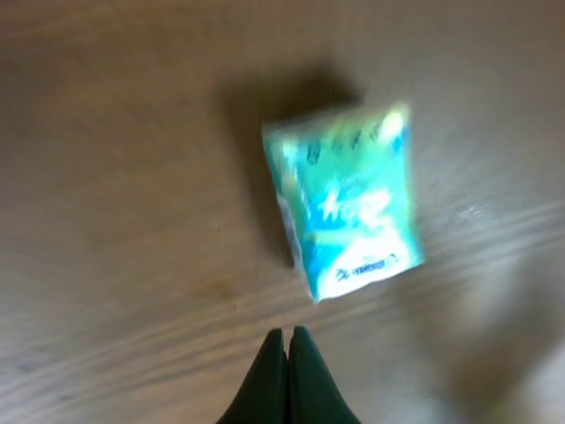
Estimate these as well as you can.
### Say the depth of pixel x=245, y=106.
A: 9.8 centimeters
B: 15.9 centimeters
B

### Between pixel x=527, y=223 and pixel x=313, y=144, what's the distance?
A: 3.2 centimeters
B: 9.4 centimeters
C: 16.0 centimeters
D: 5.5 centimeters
C

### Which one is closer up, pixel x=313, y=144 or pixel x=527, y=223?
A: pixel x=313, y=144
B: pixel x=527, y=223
A

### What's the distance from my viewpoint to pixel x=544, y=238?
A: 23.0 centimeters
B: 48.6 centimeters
A

